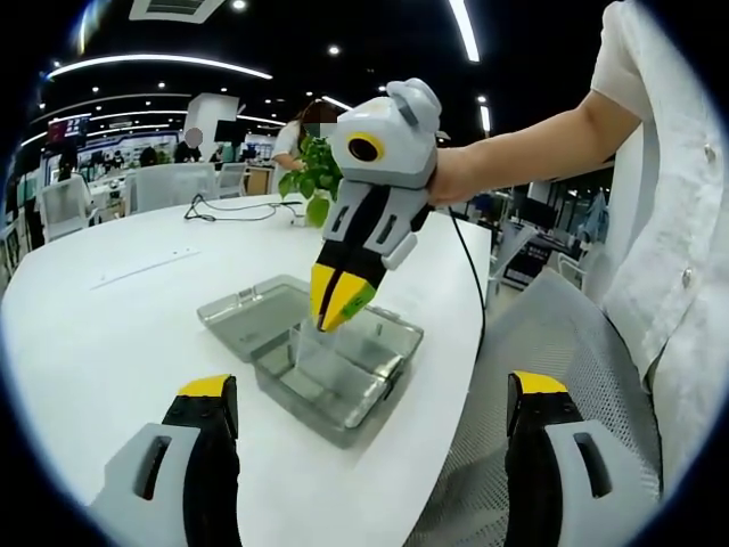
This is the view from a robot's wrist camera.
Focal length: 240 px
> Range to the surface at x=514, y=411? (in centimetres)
7.5 centimetres
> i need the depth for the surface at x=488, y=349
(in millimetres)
327 millimetres
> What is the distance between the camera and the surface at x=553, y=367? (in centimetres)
18.6 centimetres
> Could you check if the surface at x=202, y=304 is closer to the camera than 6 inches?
no
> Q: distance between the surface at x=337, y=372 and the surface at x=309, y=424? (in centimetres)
7.6 centimetres
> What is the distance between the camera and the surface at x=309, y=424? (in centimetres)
18.1 centimetres
